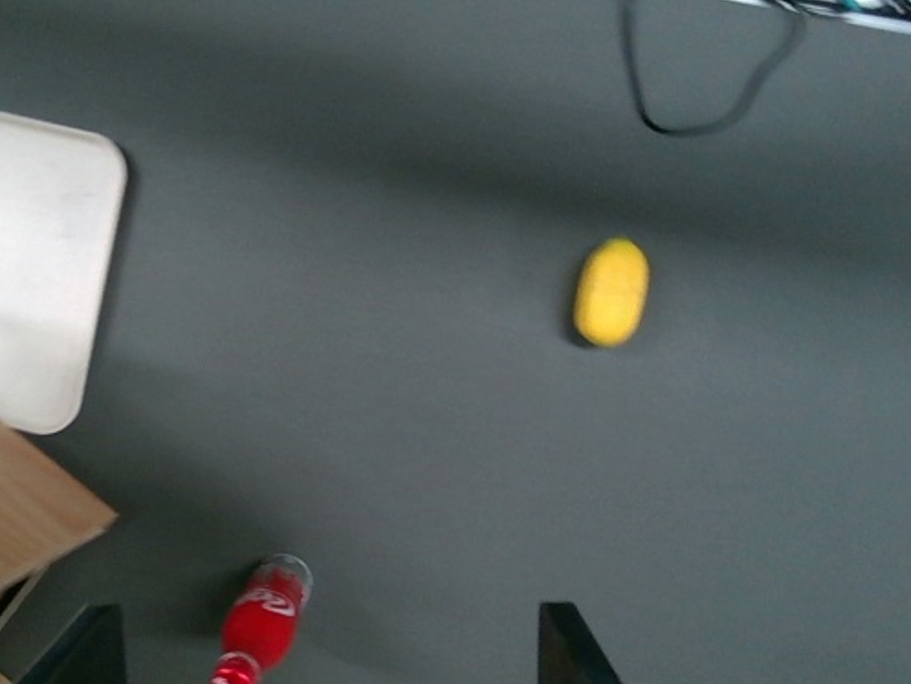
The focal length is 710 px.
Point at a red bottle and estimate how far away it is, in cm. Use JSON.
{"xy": [259, 629], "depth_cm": 51.2}
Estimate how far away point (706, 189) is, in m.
0.601
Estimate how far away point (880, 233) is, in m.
0.599
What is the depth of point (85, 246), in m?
0.621
